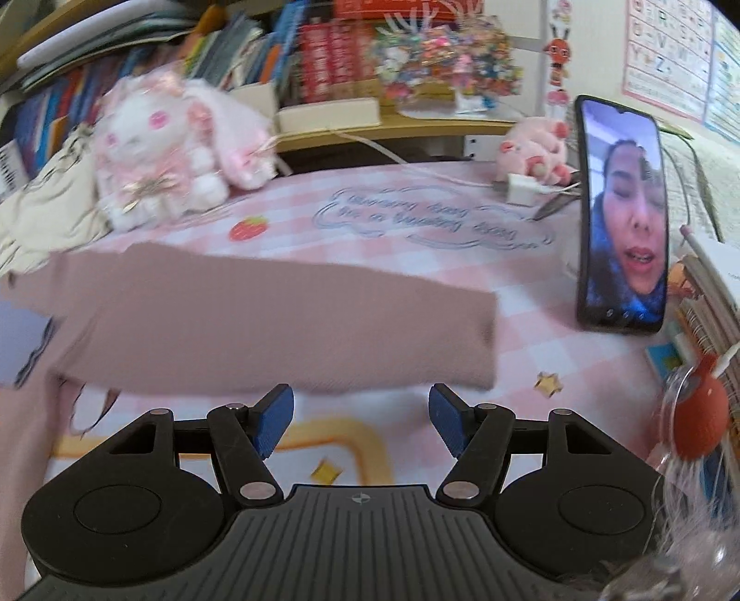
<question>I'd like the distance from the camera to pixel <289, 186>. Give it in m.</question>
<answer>Approx. 0.354 m.</answer>
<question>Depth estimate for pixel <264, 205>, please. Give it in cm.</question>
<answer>Approx. 32.7 cm.</answer>
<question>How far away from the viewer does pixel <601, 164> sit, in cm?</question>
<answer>Approx. 16.9 cm.</answer>
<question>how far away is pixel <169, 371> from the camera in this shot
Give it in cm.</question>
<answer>Approx. 18.5 cm.</answer>
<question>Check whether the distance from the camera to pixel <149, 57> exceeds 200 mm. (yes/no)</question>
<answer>Yes.</answer>
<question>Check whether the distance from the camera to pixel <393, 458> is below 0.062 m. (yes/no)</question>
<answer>No.</answer>
